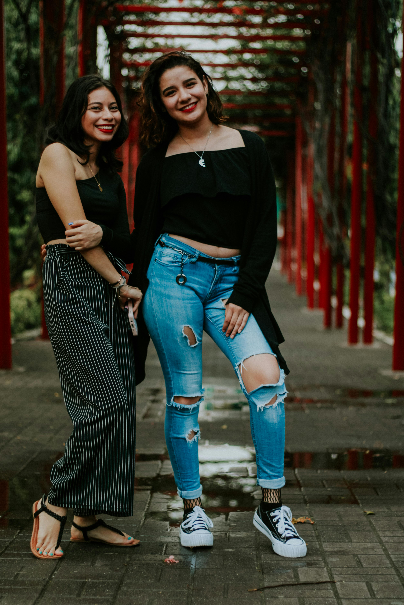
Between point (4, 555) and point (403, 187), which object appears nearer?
point (4, 555)

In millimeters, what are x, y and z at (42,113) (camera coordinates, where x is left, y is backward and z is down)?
(1942, -8992, -2304)

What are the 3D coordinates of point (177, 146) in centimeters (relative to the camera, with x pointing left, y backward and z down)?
(11, -312, -66)

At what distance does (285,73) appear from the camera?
1505 centimetres

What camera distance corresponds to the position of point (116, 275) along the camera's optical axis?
3.01m

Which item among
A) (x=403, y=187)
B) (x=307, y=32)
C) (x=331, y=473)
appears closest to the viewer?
(x=331, y=473)

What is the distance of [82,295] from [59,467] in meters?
0.68

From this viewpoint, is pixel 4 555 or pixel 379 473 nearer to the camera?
pixel 4 555

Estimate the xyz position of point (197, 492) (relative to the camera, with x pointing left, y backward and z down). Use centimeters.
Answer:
(2, -308, 79)

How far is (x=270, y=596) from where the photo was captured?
8.39 ft

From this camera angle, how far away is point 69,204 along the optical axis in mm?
2863

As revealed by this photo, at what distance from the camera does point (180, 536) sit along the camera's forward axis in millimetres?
3006

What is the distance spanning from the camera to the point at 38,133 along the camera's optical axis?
901 cm

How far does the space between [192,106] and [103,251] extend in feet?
2.30

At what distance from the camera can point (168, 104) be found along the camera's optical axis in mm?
3043

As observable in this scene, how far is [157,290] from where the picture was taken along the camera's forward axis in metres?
3.00

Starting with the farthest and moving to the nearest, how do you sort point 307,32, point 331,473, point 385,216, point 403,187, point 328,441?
point 307,32 > point 385,216 > point 403,187 > point 328,441 > point 331,473

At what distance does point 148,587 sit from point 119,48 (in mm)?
11308

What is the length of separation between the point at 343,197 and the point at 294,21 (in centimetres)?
293

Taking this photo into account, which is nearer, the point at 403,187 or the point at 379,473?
the point at 379,473

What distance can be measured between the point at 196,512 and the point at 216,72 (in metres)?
13.9

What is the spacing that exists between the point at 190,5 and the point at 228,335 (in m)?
9.32

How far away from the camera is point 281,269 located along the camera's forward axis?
30.8 metres
